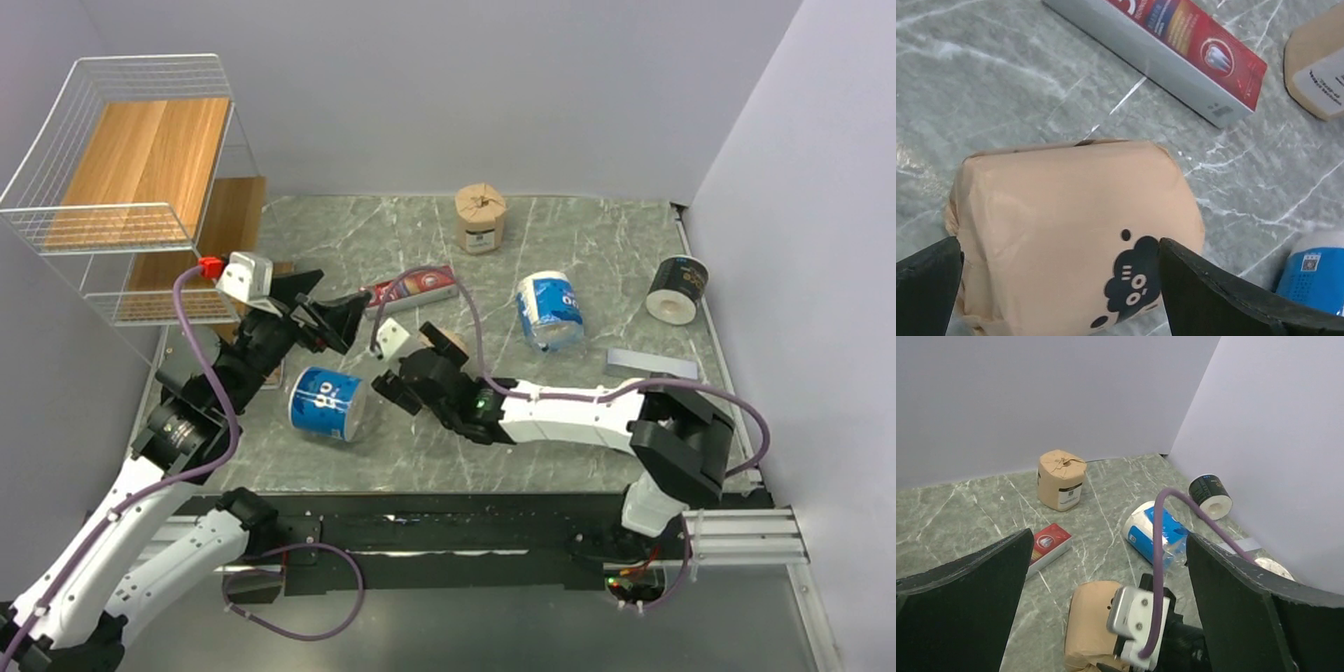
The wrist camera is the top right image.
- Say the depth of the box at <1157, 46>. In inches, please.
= 11
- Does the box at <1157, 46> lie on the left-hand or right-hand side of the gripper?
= right
